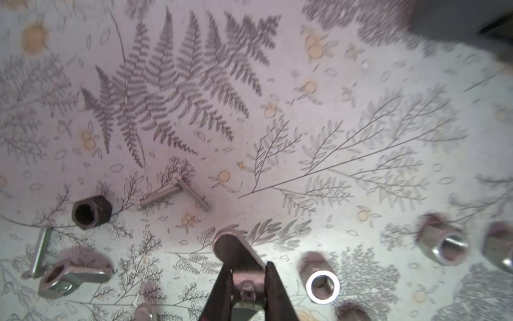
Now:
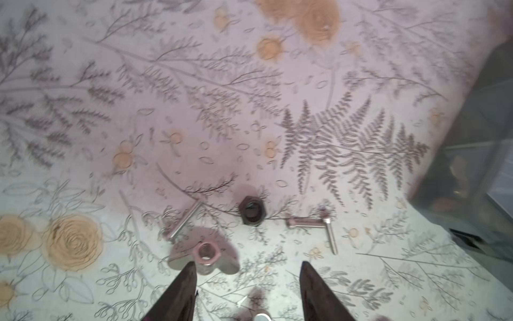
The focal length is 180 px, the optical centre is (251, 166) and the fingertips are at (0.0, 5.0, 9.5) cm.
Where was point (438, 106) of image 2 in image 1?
out of view
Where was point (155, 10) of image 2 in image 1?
out of view
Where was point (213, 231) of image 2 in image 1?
[75, 248]
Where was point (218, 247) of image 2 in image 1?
[69, 264]
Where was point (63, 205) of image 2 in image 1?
out of view
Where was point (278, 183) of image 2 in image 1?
[112, 170]
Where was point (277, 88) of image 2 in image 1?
[62, 74]
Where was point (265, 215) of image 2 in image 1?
[110, 209]
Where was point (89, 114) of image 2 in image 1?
out of view
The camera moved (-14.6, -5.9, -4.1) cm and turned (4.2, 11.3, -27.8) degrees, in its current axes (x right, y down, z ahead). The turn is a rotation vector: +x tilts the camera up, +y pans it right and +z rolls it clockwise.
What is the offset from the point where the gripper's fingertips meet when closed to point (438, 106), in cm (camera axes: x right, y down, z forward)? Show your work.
Same point in image 1: out of view, so can't triangulate
Estimated depth ~ 18.6 cm
Right of the camera ~ 19.4 cm
Down from the camera ~ -5.8 cm
Offset = (right, down, depth) - fingertips = (19.4, -5.8, 18.6) - (0.0, 5.0, 9.5) = (19.4, -10.8, 9.1) cm
Would the fingertips close on that exact spot? no
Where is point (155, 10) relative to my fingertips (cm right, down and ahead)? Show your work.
Same point in image 1: out of view, so can't triangulate
Estimated depth ~ 14.3 cm
Right of the camera ~ -7.6 cm
Down from the camera ~ -11.6 cm
Offset = (right, down, depth) - fingertips = (-7.6, -11.6, 14.3) - (0.0, 5.0, 9.5) = (-7.6, -16.6, 4.8) cm
Would the fingertips close on that exact spot? no
